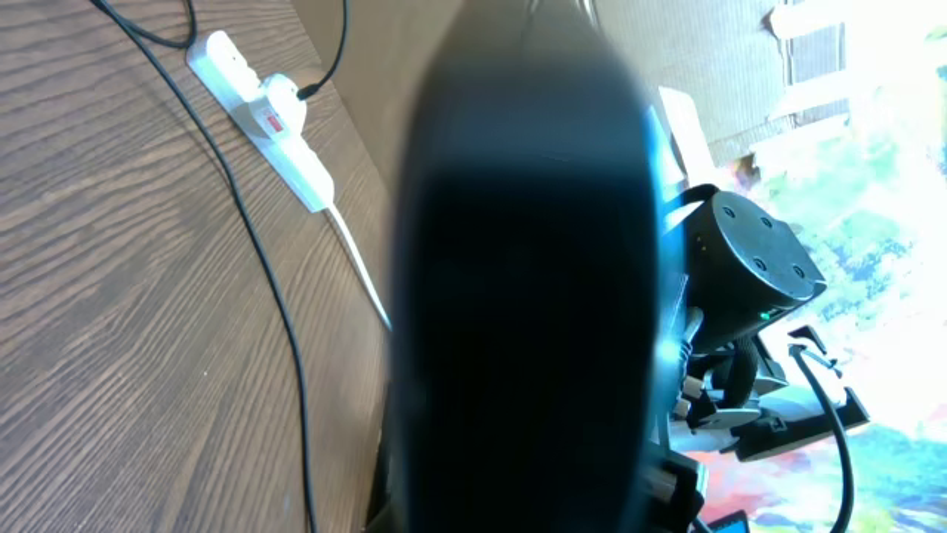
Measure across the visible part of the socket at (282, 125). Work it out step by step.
Actual size ≈ 20.0 cm
Endpoints: (209, 36), (333, 186)
Size in pixels = √((333 − 209)² + (186 − 36)²) = 195 px
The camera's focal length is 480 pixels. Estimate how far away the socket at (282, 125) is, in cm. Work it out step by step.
Depth = focal length × actual size / size in pixels = 480 × 20.0 / 195 = 49.2 cm
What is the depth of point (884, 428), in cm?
130.6
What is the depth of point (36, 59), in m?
0.287
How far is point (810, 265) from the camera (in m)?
0.208
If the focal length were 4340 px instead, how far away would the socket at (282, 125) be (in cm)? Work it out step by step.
Depth = focal length × actual size / size in pixels = 4340 × 20.0 / 195 = 445.1 cm
